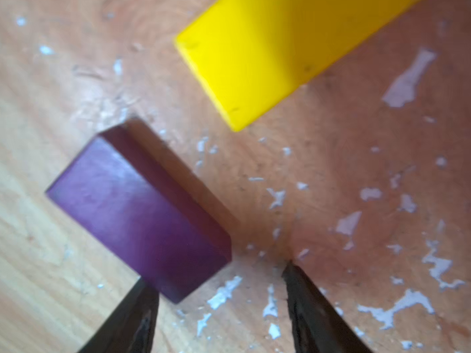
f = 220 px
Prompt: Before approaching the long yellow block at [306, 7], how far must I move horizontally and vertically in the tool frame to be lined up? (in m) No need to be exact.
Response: 0.02 meters right and 0.09 meters up.

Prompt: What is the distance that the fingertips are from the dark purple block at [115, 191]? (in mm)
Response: Approximately 58 millimeters.

